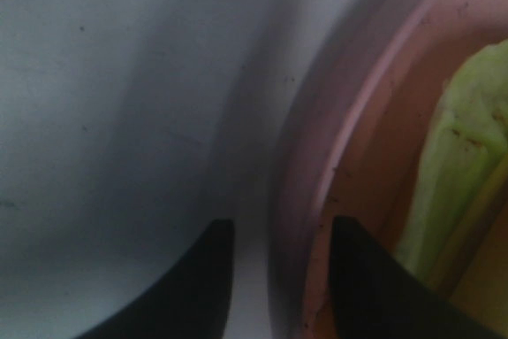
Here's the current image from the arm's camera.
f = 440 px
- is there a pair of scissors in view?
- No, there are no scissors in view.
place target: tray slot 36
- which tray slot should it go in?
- slot 36
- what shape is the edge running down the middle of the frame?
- a curved arc
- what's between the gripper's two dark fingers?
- a pinkish rim
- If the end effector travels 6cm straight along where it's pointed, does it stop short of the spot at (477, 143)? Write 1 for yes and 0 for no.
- 0
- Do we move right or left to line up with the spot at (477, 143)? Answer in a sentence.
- In the photo, the spot at (477, 143) is found to the right of the gripper.
